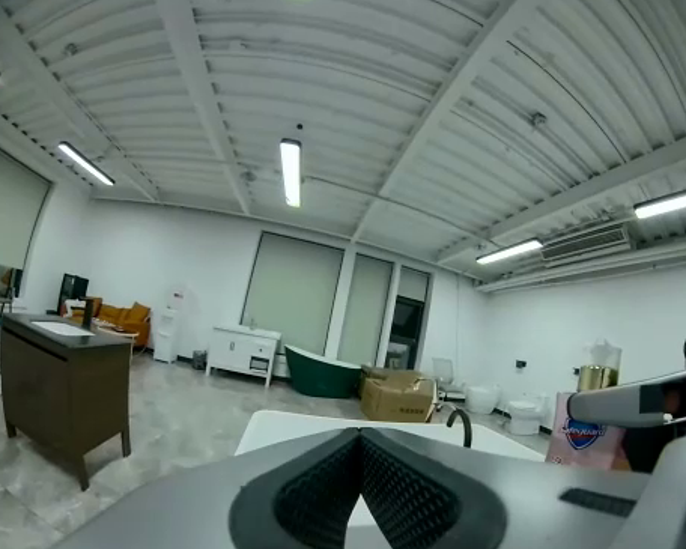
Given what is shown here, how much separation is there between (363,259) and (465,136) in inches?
111.43

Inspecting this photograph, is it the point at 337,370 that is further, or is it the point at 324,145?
the point at 337,370

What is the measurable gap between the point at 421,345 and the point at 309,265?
8.633 feet

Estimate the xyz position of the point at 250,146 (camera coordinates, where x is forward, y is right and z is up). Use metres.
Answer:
(2.464, -1.055, 1.500)

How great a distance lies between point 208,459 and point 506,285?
4886mm

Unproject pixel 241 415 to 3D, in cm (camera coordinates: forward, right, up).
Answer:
(186.9, -103.9, -135.5)

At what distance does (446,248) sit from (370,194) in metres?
2.09

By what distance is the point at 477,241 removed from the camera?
124.44 inches

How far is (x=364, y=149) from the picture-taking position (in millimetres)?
2269

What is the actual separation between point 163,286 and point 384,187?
3.88m

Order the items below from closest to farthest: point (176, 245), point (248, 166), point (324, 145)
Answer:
1. point (324, 145)
2. point (248, 166)
3. point (176, 245)

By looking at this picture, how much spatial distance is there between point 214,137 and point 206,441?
2765 mm

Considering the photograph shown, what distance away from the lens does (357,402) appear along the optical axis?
2994 millimetres

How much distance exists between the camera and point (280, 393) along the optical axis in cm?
281.4

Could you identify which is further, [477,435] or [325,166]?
[325,166]

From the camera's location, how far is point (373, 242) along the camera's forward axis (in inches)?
161.52

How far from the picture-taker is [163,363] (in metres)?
2.83

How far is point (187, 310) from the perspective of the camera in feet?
11.36

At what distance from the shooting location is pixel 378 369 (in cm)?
338.2

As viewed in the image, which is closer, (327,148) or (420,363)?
(327,148)

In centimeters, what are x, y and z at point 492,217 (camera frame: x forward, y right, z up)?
(270.6, 195.9, 83.5)

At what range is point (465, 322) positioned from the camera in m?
4.29

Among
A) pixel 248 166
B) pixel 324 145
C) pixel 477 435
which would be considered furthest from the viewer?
pixel 248 166
